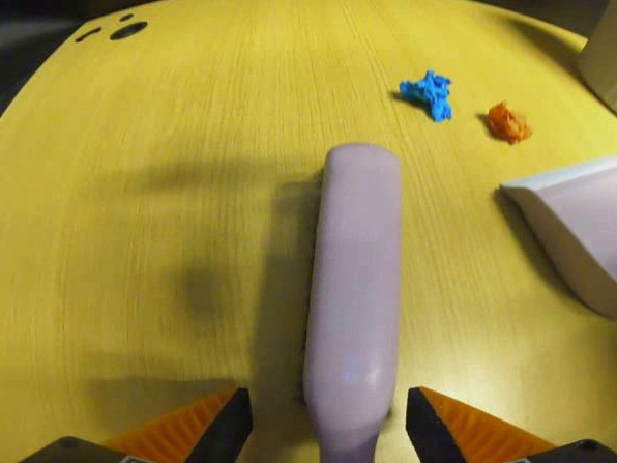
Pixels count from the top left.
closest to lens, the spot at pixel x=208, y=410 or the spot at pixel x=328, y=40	the spot at pixel x=208, y=410
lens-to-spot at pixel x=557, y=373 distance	14.2 centimeters
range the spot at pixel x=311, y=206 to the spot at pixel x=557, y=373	19.3 centimeters
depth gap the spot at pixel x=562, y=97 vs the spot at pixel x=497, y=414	12.1 centimeters
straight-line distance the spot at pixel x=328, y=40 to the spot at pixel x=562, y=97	26.1 centimeters
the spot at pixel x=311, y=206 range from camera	18.7 centimeters
